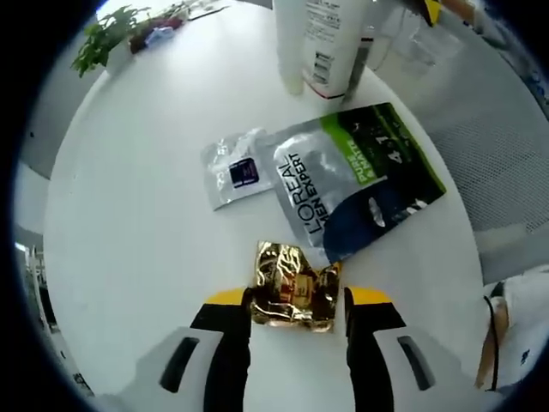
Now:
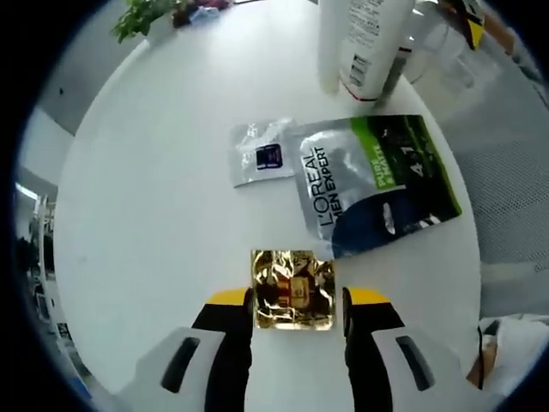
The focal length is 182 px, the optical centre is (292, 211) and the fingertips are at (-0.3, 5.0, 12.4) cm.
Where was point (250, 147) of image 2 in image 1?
[223, 166]
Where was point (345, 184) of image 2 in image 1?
[326, 187]
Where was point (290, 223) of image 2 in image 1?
[278, 237]
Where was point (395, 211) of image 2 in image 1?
[381, 203]
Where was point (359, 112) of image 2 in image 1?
[328, 110]
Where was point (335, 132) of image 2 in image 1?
[307, 135]
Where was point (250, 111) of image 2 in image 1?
[218, 127]
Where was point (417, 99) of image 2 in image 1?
[383, 86]
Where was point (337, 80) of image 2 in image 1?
[301, 81]
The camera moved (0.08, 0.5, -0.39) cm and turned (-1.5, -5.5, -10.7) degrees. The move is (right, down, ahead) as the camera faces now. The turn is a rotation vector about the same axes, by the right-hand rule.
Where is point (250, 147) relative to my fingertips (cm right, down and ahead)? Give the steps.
Same point in image 1: (223, 166)
Lens distortion: small
Without the rotation = (223, 166) rotated by (1.5, 5.5, 10.7) degrees = (251, 152)
Disparity in y = 152 - 147 = 5 px, too small to triangulate
Depth ≈ 15.3 cm
Right of the camera ≈ -3.7 cm
Down from the camera ≈ -5.7 cm
From the fingertips = (right, down, depth) - fingertips = (-3.7, -5.7, 15.3) - (-0.3, 5.0, 12.4) = (-3.4, -10.7, 2.9) cm
Is that point where the fingertips would close? no
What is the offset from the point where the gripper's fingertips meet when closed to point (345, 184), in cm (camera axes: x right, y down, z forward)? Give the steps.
Same point in image 1: (326, 187)
Lens distortion: small
Without the rotation = (326, 187) rotated by (1.5, 5.5, 10.7) degrees = (349, 190)
Disparity in y = 190 - 184 = 6 px, too small to triangulate
Depth ≈ 13.8 cm
Right of the camera ≈ 4.2 cm
Down from the camera ≈ -2.1 cm
From the fingertips = (right, down, depth) - fingertips = (4.2, -2.1, 13.8) - (-0.3, 5.0, 12.4) = (4.5, -7.1, 1.4) cm
Is that point where the fingertips would close? no
